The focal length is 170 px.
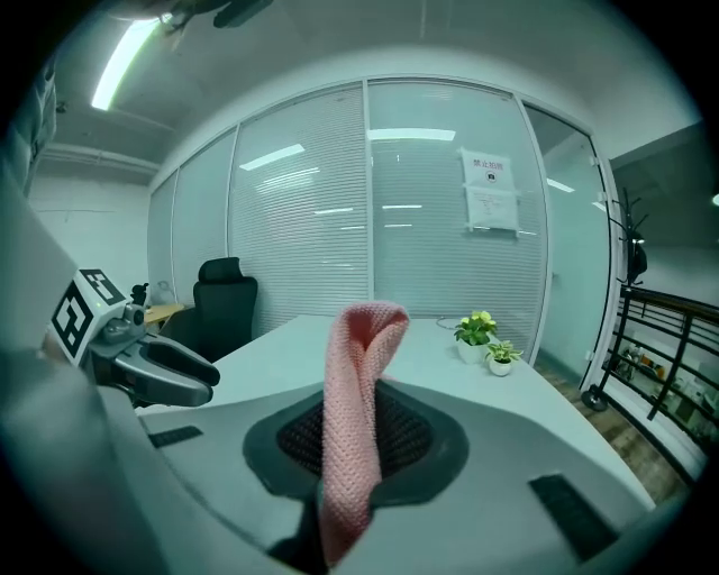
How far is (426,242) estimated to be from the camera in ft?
2.693

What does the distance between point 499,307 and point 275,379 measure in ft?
3.577

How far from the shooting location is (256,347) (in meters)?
0.568

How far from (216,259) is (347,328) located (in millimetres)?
1292

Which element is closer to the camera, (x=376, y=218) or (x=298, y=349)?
(x=298, y=349)

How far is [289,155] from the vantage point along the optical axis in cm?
85.4

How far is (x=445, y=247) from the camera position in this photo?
2.643 feet

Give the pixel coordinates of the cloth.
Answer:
[357,392]

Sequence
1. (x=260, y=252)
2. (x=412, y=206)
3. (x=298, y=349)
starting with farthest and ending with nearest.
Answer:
(x=260, y=252), (x=412, y=206), (x=298, y=349)

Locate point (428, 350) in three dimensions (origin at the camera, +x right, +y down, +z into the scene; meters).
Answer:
(0.231, 0.195, 0.528)

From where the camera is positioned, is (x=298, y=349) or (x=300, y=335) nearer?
(x=298, y=349)

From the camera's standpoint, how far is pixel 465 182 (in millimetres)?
713

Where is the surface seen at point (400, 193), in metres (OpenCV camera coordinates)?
(0.215, -0.522, 0.801)

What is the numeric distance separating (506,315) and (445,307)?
383mm

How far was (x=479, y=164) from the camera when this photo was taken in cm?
67.4

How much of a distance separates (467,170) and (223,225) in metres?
1.646

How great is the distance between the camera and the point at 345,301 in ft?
3.113

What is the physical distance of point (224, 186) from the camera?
968 millimetres
